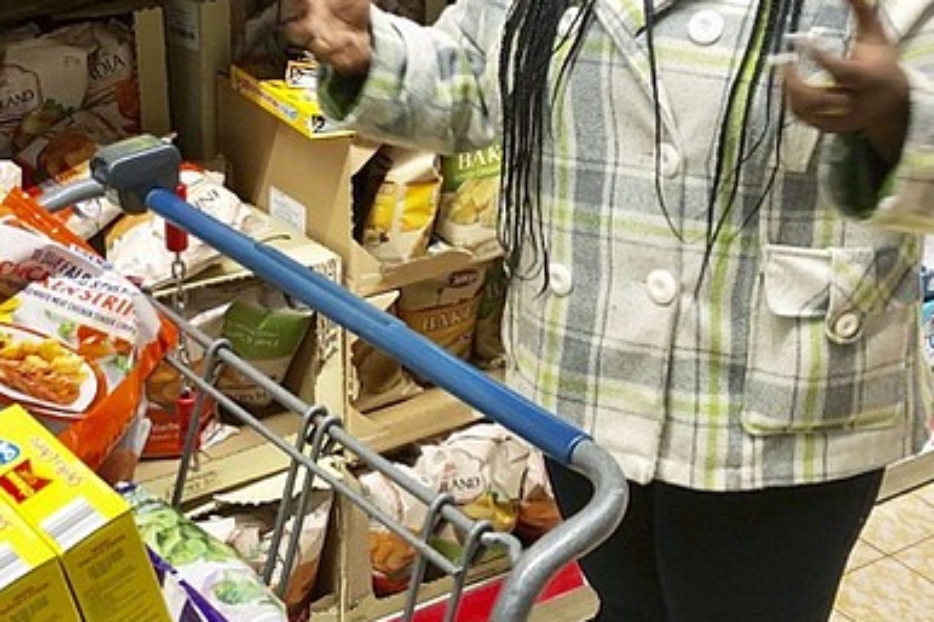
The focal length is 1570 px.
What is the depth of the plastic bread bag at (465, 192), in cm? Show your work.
Endpoints: (473, 151), (466, 250)
Real size: about 15.0 cm
Size in the image = sqrt((473 - 466)^2 + (250 - 151)^2) = 99 px
Depth = focal length * real size / size in the image = 1570 * 15.0 / 99 = 237.9 cm
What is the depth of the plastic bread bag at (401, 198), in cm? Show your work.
Endpoints: (414, 151), (390, 261)
Real size: about 16.4 cm
Size in the image = sqrt((414 - 390)^2 + (261 - 151)^2) = 113 px
Depth = focal length * real size / size in the image = 1570 * 16.4 / 113 = 227.9 cm
